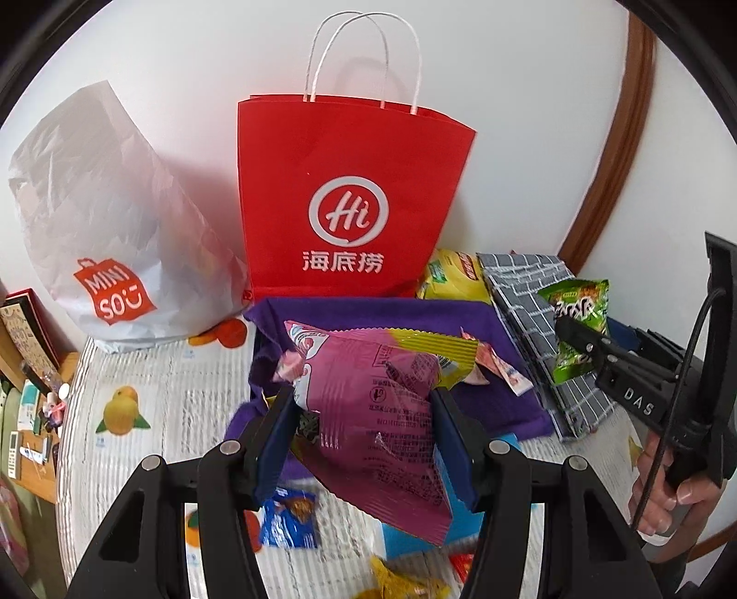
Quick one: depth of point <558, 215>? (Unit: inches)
19.7 inches
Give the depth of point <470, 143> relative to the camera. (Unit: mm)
230 millimetres
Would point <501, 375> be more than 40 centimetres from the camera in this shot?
No
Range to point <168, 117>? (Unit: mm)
224 millimetres
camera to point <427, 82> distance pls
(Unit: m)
0.277 metres
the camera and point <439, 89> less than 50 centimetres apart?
Yes
